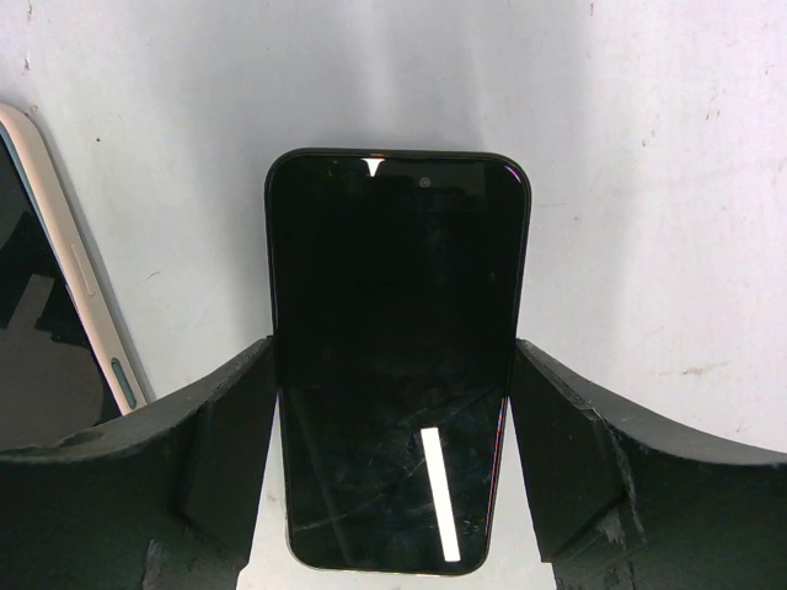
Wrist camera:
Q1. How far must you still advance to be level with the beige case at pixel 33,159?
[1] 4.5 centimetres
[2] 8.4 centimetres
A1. [1]

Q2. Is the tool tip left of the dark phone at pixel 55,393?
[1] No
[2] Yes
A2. [1]

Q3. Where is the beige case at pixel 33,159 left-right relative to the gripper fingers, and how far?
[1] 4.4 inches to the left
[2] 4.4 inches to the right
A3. [1]

